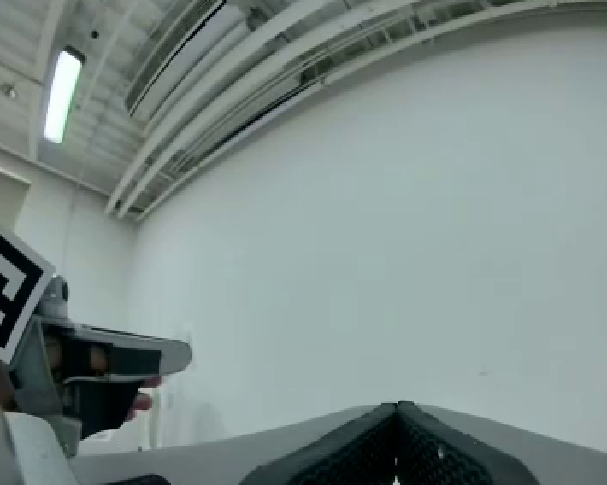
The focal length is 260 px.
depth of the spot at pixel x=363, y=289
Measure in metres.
~0.83 m

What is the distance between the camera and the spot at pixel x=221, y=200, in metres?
~1.86 m

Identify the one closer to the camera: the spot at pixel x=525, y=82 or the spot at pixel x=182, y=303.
The spot at pixel x=525, y=82

